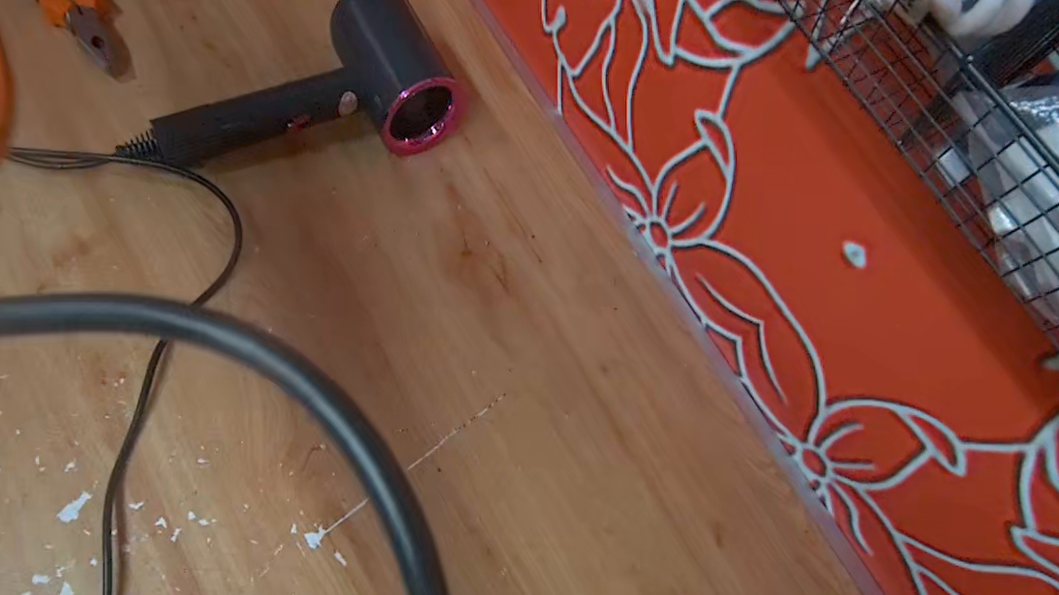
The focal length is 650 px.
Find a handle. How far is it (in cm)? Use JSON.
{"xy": [224, 126], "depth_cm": 47.9}
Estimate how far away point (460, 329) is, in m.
0.51
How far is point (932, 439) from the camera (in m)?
0.47
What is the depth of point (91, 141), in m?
0.48
